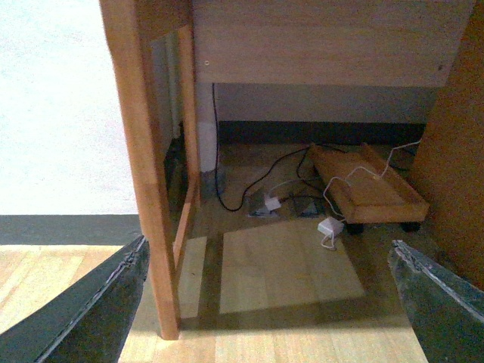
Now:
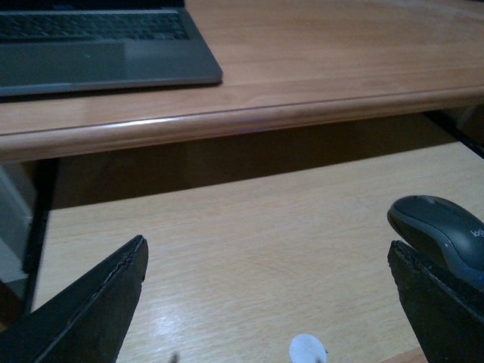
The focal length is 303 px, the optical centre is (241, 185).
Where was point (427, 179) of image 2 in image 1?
out of view
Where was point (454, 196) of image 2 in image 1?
out of view
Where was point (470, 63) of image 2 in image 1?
out of view
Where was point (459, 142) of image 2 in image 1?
out of view
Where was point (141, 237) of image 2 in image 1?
on the gripper
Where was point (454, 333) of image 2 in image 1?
on the gripper
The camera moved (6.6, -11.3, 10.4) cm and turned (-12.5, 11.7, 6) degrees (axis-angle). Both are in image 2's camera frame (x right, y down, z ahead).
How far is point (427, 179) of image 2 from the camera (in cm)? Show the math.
In image 1: out of view, so can't triangulate
Estimated depth ~ 33.9 cm
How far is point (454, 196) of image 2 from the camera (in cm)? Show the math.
In image 1: out of view, so can't triangulate
Estimated depth ~ 32.3 cm
